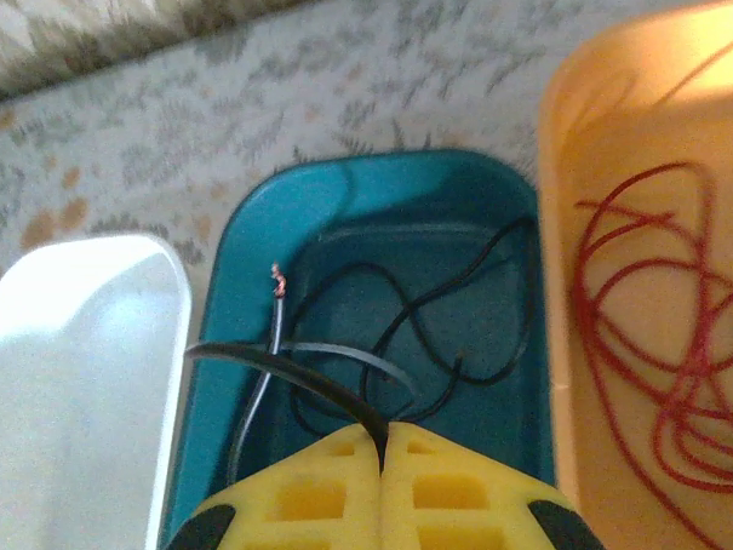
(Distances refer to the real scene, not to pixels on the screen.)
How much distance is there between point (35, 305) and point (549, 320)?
1.086 feet

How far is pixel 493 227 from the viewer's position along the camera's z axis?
0.833 feet

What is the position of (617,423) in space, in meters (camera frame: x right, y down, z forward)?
(0.114, 0.067, 0.211)

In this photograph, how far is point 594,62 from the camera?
0.669 feet

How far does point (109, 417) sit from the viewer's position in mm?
322

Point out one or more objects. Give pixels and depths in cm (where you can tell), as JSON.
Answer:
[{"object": "black cable", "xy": [297, 373]}, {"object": "teal bin", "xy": [522, 381], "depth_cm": 22.9}, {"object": "red cable", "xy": [660, 345]}, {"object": "orange bin", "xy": [589, 139], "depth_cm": 24.7}]

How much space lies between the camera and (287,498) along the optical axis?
0.072m

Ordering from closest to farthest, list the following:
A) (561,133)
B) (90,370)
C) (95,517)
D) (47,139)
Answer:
(561,133), (95,517), (90,370), (47,139)

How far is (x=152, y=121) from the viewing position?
1.293 ft

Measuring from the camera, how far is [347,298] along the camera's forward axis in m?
0.279

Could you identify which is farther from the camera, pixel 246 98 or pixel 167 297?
pixel 246 98

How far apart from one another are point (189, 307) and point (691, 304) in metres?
0.243

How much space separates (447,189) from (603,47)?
0.298ft

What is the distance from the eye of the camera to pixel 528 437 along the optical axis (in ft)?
0.721

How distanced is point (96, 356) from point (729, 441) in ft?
1.236

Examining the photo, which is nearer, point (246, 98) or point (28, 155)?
point (246, 98)

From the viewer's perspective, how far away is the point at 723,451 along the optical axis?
19.2 centimetres

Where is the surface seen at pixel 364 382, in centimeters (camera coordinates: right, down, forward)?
(-0.1, 5.9, 26.0)
